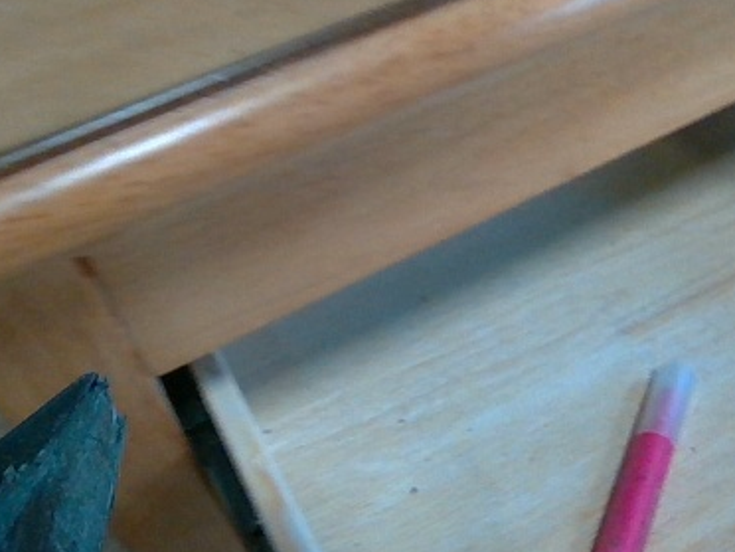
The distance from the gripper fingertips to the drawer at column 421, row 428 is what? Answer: Looks like 9.4 inches.
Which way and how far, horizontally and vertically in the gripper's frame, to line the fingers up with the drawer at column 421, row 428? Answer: It's 0.8 inches right and 6.5 inches down.
